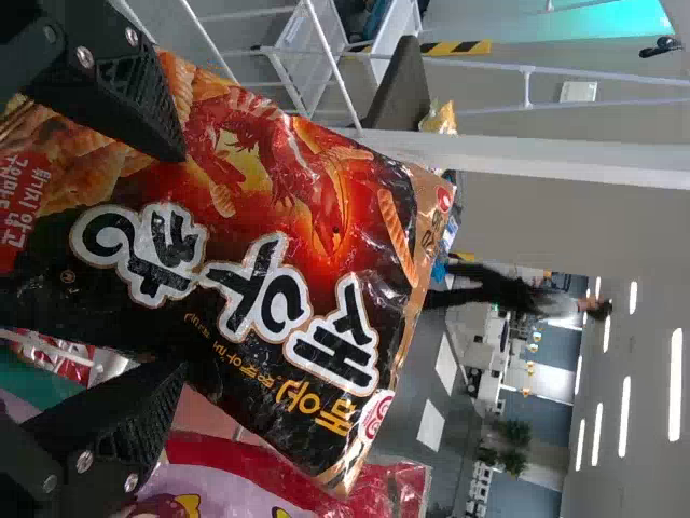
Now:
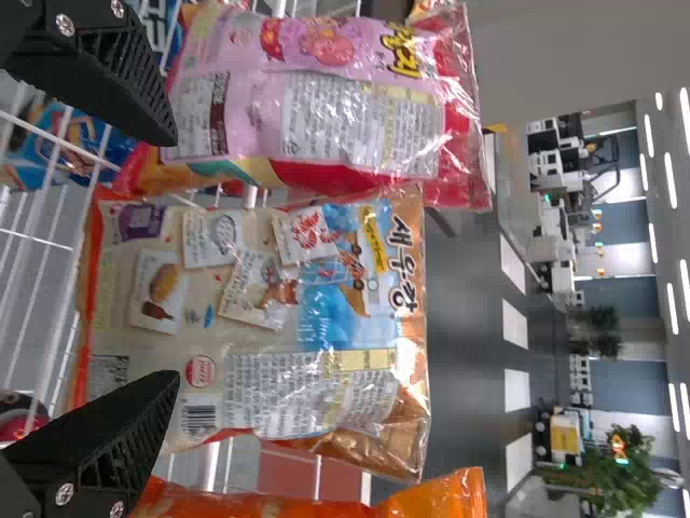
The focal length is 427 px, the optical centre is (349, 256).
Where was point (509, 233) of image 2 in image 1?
[452, 334]
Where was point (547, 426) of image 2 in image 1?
out of view
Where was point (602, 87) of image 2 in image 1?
[573, 253]
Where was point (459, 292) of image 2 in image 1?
hidden
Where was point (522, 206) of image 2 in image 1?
[470, 307]
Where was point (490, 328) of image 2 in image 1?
[406, 424]
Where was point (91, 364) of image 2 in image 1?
out of view
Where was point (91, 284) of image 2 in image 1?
out of view
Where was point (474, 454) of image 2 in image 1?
out of view
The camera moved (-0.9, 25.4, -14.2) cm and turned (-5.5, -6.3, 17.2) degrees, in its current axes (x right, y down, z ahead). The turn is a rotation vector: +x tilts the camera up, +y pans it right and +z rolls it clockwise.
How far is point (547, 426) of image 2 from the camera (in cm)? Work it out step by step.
In image 1: out of view, so can't triangulate
Depth by eye ≈ 643.2 cm
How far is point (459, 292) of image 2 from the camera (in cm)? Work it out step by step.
In image 1: hidden, so can't triangulate
Depth by eye ≈ 428.9 cm
